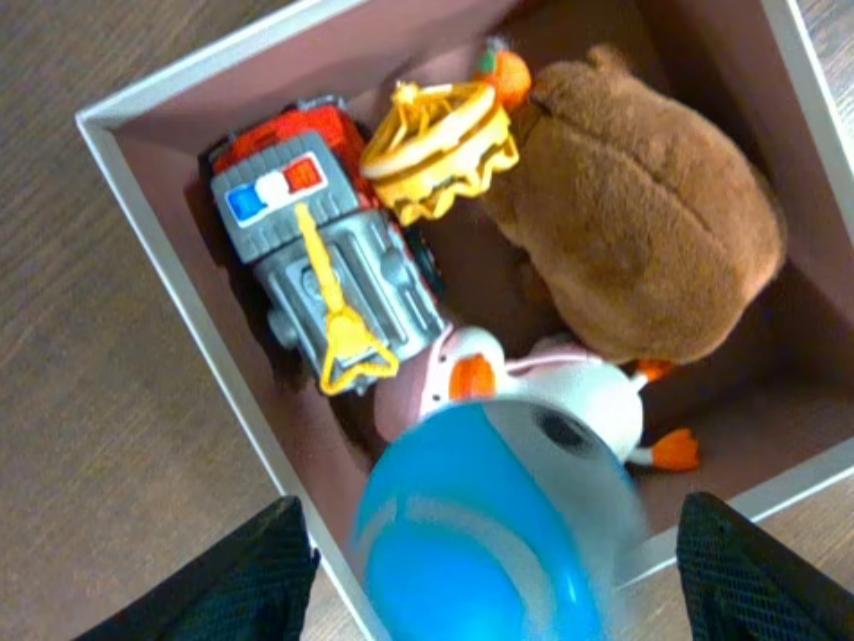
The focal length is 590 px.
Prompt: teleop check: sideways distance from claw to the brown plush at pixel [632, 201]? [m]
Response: Should be 0.04 m to the right.

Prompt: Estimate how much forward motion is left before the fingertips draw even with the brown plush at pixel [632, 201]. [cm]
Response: It's 9 cm.

